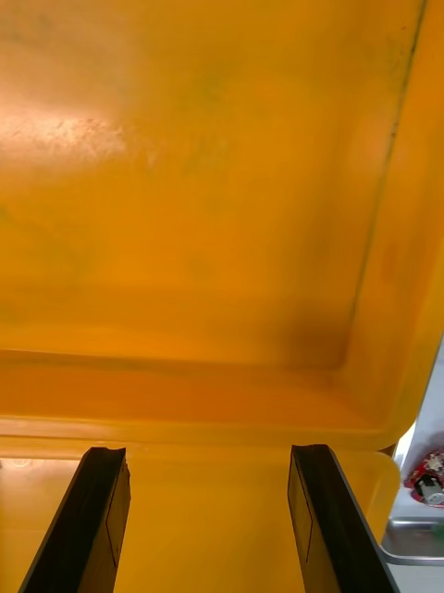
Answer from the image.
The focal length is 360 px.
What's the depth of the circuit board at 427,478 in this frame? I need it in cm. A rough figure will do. Looks like 31 centimetres.
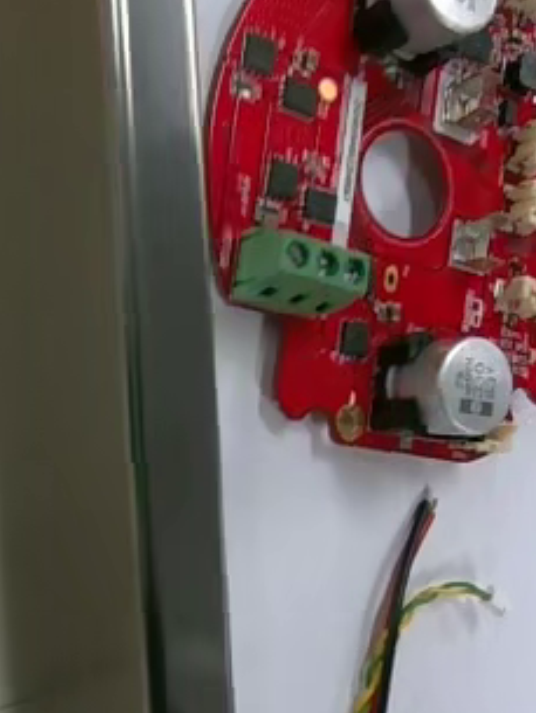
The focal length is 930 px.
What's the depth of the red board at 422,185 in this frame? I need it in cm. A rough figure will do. Looks like 18 centimetres.
